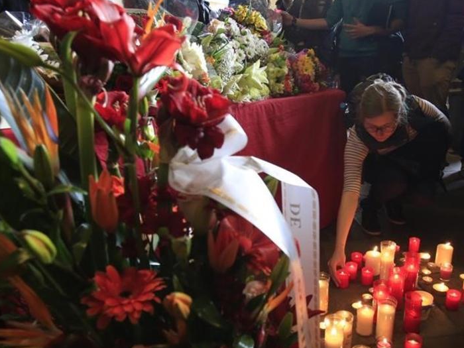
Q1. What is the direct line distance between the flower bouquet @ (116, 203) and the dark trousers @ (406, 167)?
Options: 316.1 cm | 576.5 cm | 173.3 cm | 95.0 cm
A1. 173.3 cm

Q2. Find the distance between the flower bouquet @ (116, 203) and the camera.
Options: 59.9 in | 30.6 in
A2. 30.6 in

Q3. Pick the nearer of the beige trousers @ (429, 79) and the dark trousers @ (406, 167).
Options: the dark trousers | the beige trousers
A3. the dark trousers

